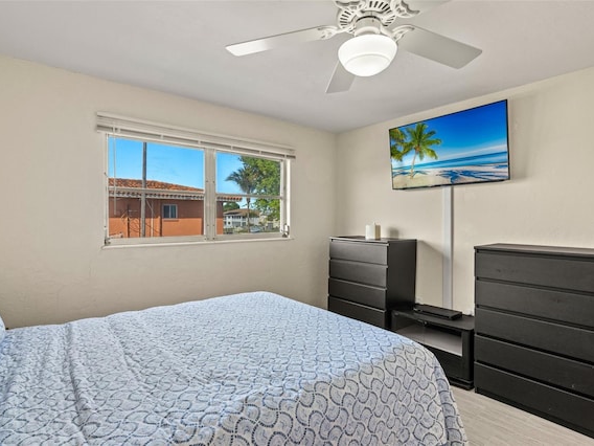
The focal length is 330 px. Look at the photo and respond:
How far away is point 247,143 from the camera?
341 cm

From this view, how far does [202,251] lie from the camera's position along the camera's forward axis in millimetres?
3114

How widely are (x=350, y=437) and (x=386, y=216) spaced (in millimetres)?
2728

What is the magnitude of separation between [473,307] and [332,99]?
2263mm

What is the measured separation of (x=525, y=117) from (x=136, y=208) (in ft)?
10.9

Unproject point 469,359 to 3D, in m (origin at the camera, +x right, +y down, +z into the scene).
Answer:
(1.34, 1.06, 2.54)

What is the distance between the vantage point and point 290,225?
3.78m

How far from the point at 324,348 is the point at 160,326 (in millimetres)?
1000

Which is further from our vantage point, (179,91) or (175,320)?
(179,91)

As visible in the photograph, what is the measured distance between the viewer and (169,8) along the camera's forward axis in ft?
5.65

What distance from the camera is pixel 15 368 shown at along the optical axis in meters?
1.38

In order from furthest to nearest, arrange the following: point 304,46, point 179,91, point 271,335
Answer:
point 179,91 > point 304,46 > point 271,335

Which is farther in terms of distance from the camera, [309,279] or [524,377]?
[309,279]

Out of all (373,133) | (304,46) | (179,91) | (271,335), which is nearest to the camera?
(271,335)

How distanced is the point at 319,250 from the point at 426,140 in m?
1.75

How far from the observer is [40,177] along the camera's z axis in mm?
2357

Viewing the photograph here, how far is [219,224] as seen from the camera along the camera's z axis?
3.32 m

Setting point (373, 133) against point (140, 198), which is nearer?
point (140, 198)

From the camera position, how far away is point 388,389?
4.50ft

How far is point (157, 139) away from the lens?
9.40 ft

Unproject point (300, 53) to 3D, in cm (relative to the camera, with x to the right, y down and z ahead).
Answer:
(2, -112, 216)

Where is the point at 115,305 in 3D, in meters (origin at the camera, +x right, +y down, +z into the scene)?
(-1.46, 0.66, 2.64)

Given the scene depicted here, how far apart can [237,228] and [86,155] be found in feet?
4.88
